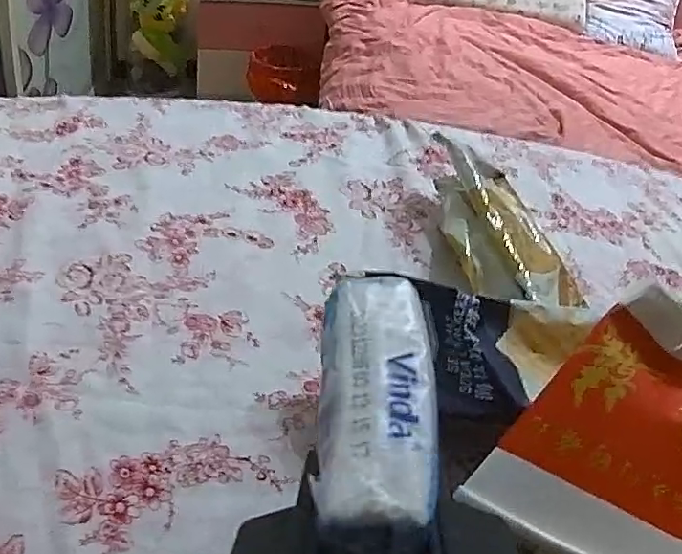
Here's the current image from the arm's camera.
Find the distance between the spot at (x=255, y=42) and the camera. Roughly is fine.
The depth is 1.78 metres.
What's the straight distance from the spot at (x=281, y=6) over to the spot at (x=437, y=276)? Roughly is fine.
Roughly 1.69 metres in a straight line.
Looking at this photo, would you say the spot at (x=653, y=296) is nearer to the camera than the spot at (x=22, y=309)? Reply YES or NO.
YES
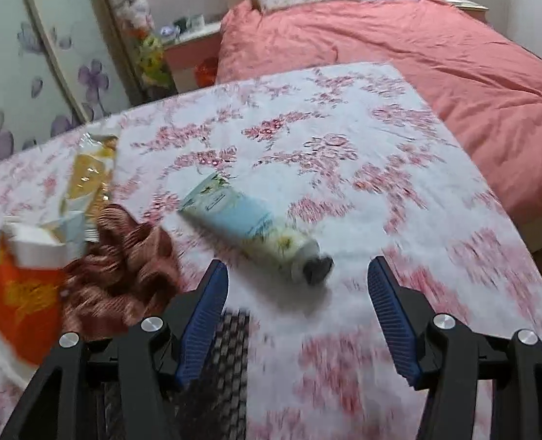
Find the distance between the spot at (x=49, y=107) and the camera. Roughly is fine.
The depth is 1.10 metres.
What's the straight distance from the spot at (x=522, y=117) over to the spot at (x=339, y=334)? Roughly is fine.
Roughly 0.77 metres in a straight line.
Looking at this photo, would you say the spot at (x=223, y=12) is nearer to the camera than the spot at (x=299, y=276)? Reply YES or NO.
NO
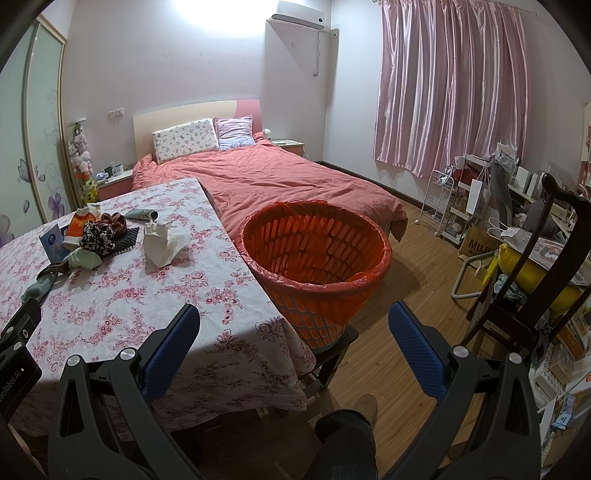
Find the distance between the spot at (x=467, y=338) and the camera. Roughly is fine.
The depth is 0.70 metres.
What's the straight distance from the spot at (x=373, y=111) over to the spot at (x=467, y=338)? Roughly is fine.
Roughly 2.55 metres in a straight line.
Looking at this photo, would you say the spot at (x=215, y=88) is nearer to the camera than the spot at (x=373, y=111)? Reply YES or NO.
YES
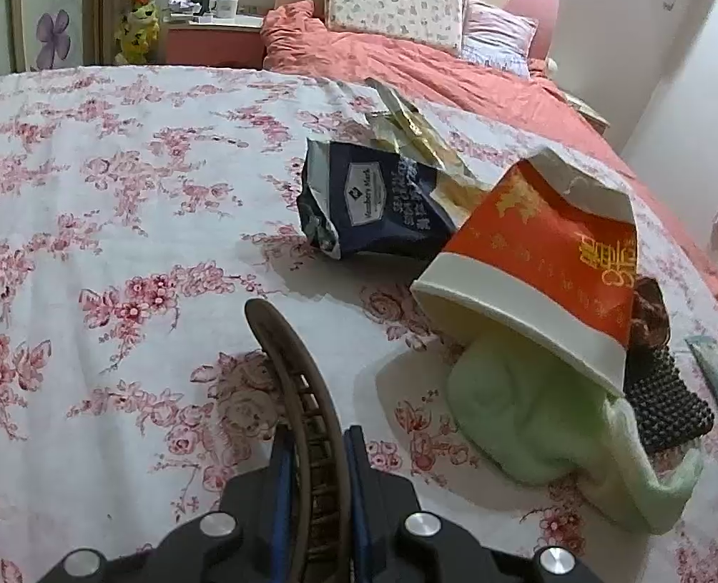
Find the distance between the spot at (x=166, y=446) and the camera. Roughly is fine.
The depth is 0.11 metres.
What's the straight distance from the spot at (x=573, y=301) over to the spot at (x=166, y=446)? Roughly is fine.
Roughly 0.14 metres in a straight line.
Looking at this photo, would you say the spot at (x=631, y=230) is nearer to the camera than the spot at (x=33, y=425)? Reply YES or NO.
NO
